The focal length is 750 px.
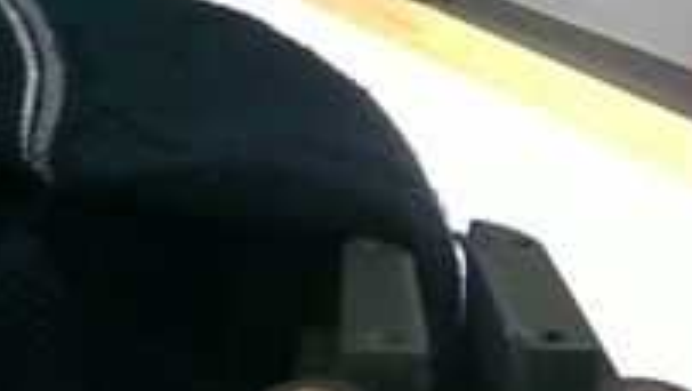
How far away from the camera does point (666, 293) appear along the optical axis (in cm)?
33.3

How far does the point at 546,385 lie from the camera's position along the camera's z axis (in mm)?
78

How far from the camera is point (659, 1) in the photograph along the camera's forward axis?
5.490 feet

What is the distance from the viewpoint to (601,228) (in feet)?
1.21

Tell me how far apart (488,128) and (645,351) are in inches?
6.70

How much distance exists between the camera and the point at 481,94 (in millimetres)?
463

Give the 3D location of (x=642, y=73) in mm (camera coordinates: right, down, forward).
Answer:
(703, -286, 1758)

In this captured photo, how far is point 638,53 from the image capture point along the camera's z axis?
175.4 centimetres

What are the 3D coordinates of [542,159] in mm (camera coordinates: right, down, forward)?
(109, -20, 411)

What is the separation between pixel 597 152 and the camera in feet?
1.37

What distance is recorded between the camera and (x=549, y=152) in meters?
0.42

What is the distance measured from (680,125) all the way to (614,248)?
0.17 m

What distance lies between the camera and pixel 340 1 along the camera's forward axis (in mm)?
604

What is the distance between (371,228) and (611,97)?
1.429 ft

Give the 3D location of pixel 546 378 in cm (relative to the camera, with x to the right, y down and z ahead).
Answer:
(2.2, 2.0, 7.8)

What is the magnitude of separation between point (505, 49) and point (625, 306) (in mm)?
274
